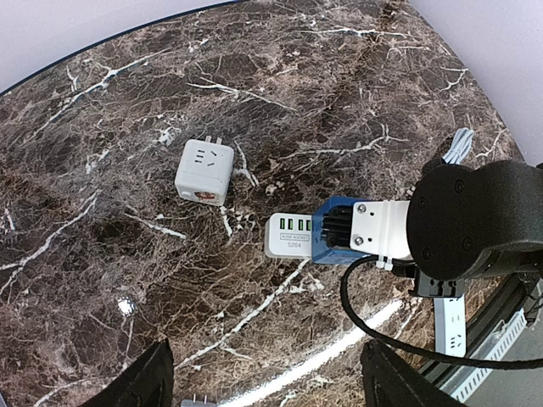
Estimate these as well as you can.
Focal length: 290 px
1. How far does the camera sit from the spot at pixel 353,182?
15.6 inches
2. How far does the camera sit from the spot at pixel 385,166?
16.3 inches
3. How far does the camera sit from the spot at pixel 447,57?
21.3 inches
